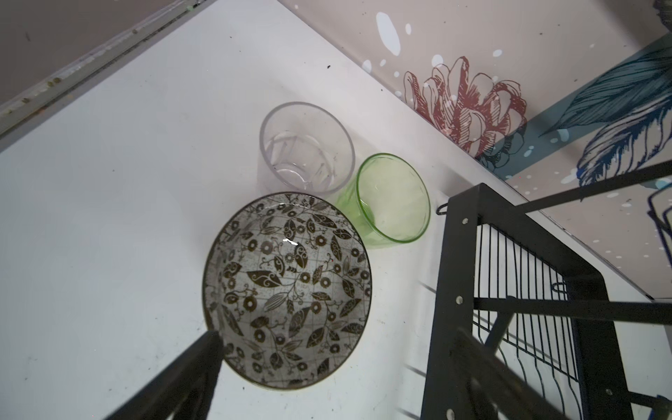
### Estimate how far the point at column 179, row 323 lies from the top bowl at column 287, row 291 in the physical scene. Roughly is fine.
approx 9 centimetres

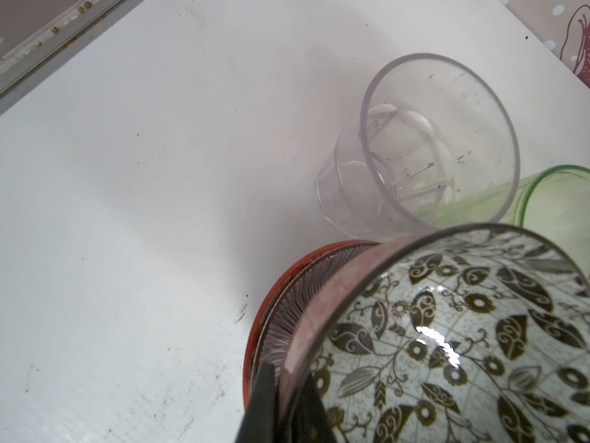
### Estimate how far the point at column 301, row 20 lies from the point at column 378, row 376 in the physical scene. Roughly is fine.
approx 24 centimetres

